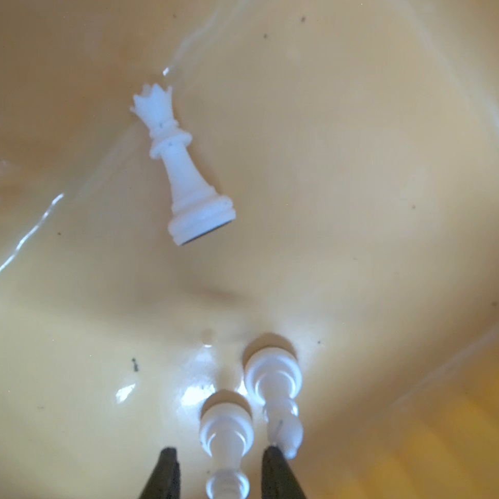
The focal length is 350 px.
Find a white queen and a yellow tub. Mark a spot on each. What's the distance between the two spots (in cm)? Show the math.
White queen: at (181, 171), depth ≈ 9.6 cm
Yellow tub: at (408, 181), depth ≈ 10.7 cm
Gap in the image plane ≈ 6.9 cm
Depth gap = 10.7 - 9.6 = 1.1 cm
Distance = √(gap in the image plane² + depth gap²) = √(6.9² + 1.1²) = 7.0 cm
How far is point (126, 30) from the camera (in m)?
0.10
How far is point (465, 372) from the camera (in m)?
0.12
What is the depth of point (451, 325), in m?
0.12
